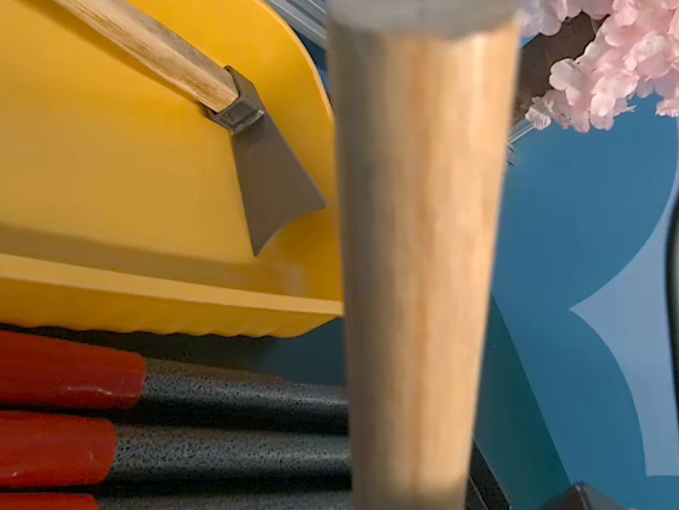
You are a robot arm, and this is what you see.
- Could you estimate how far pixel 153,461 is from the camera in mm?
- 289 mm
- Say which is nearer to the lens: pixel 118,147 or pixel 48,329.
- pixel 48,329
- Distance of pixel 613,283 from the lens in mm?
- 734 mm
- Estimate the real-world distance between pixel 118,147 and pixel 180,52. Report lengths in mm.
- 69 mm
- Which is nearest the camera out of pixel 561,500 and pixel 180,52?
- pixel 561,500
- How far into the scene is pixel 66,106, counting from the camera in mm?
- 363 mm
